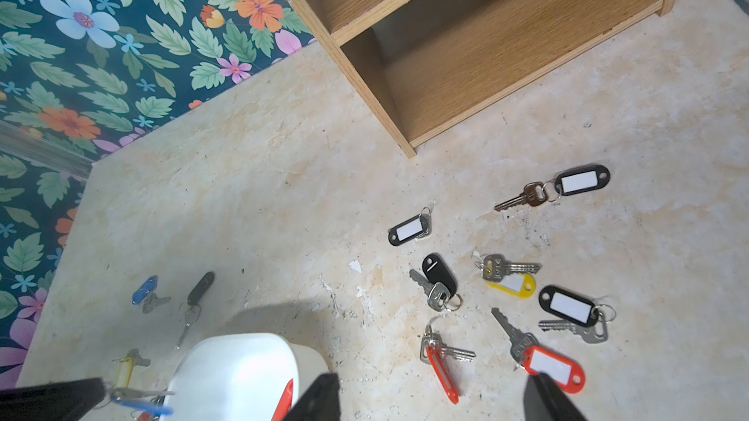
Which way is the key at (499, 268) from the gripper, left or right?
Right.
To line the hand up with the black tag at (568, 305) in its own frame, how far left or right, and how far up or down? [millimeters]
Right: 123 mm, down: 103 mm.
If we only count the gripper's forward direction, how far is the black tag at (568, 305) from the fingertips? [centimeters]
~14.9 cm.
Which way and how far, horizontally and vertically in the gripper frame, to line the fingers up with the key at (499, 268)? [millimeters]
Right: 72 mm, down: 97 mm.
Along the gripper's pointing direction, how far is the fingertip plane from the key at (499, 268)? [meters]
~0.190 m.
